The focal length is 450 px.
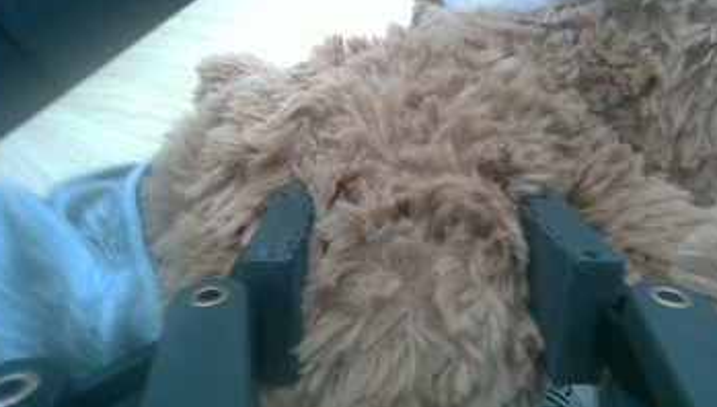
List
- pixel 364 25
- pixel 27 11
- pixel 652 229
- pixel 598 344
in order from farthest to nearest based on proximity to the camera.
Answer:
pixel 27 11, pixel 364 25, pixel 652 229, pixel 598 344

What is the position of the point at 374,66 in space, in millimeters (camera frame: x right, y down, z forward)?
(4, -33, 107)

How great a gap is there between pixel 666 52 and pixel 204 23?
43.1cm

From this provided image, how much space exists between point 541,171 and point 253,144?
0.205ft

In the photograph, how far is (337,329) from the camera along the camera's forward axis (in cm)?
8.2

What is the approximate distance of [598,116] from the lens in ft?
0.356

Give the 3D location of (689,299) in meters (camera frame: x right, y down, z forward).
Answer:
(0.049, 0.014, 0.064)

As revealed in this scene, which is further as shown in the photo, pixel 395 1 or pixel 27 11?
pixel 27 11

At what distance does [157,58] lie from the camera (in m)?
0.420

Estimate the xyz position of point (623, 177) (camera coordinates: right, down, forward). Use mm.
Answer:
(62, -6, 102)

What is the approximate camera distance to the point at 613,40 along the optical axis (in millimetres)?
107

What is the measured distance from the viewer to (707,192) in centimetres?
11.9

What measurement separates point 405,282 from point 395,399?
20 mm

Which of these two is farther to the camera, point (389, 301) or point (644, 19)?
point (644, 19)

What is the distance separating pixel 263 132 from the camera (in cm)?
10.1

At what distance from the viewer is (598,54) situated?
106 millimetres

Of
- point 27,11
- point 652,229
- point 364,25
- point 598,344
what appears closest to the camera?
point 598,344

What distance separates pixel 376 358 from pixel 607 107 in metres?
0.084

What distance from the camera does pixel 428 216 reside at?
8.6cm

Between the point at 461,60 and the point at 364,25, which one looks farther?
the point at 364,25

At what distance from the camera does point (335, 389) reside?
80 millimetres

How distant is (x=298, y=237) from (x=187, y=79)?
0.335m

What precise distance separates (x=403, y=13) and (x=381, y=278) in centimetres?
29.7
